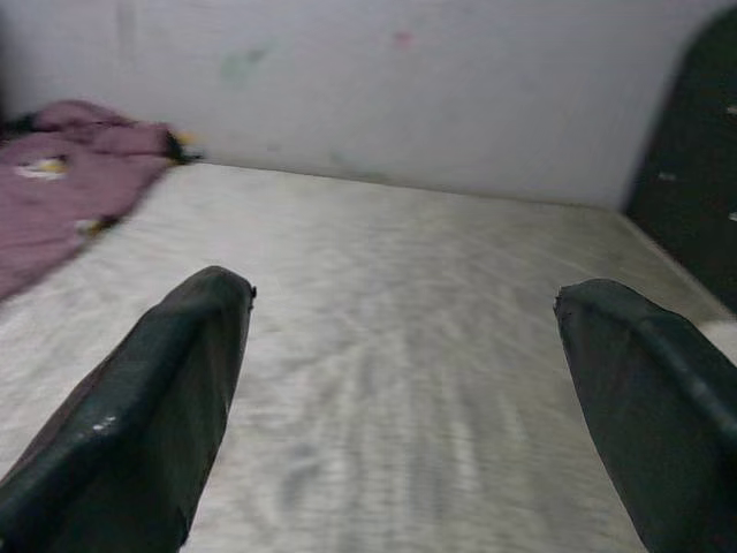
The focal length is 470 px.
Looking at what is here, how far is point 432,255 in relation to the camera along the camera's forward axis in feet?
3.334

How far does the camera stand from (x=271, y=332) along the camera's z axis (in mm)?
734

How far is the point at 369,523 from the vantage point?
1.585ft

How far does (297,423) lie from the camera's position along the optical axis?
23.11 inches

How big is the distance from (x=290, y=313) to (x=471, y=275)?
386mm

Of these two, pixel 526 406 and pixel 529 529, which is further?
pixel 526 406

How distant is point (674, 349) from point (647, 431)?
0.55 inches

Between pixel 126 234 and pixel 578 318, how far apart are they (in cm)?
102.3

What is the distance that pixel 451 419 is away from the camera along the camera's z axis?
0.617 meters

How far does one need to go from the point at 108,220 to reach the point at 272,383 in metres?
0.592

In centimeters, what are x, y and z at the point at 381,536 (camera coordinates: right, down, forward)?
(1.3, 27.0, 47.4)

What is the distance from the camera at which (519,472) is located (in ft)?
1.830

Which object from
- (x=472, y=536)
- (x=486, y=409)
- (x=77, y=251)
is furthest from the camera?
(x=77, y=251)

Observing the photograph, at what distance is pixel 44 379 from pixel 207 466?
0.667 meters

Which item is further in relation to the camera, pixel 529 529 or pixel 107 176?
pixel 107 176

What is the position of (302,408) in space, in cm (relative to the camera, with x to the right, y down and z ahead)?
(-8.7, 18.0, 60.8)

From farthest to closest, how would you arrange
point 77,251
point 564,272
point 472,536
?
1. point 564,272
2. point 77,251
3. point 472,536

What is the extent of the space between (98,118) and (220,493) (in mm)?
1194

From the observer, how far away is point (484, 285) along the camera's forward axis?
3.045ft

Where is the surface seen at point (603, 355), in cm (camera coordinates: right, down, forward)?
(4.2, 1.5, 8.4)

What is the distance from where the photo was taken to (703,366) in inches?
2.58

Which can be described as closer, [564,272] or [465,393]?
[465,393]

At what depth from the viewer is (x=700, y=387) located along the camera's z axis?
63 millimetres
